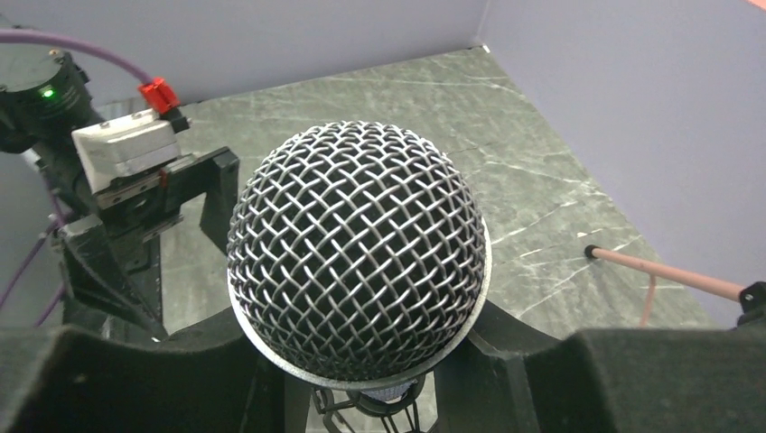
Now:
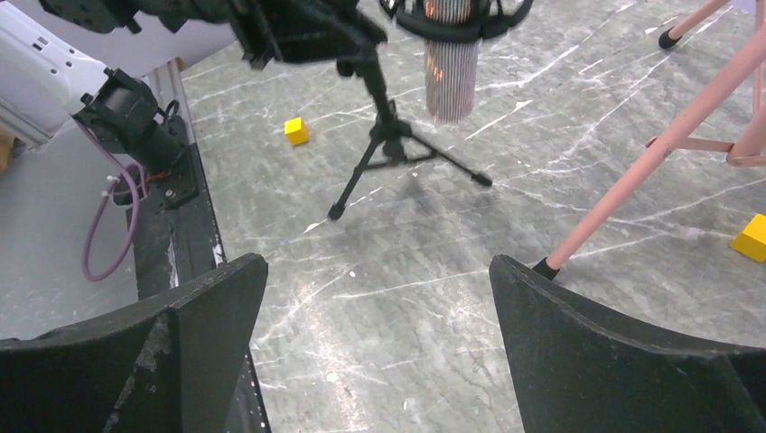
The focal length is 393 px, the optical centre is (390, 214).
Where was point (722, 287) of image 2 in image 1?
out of view
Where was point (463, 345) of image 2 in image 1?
out of view
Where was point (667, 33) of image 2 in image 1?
[591, 249]
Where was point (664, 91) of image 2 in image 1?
[578, 298]
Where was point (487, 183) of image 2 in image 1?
hidden
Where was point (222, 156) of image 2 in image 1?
[183, 230]
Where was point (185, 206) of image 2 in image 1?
[132, 277]
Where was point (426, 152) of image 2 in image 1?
hidden
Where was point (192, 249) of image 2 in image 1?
[130, 331]
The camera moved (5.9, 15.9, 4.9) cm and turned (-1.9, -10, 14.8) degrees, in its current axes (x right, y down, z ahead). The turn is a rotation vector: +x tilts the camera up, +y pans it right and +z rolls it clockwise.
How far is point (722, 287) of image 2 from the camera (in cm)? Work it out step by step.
Match in image 1: out of view, so can't triangulate
Depth ≈ 33.0 cm
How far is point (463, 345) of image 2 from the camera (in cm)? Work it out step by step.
Match in image 1: out of view, so can't triangulate
Depth ≈ 36.1 cm
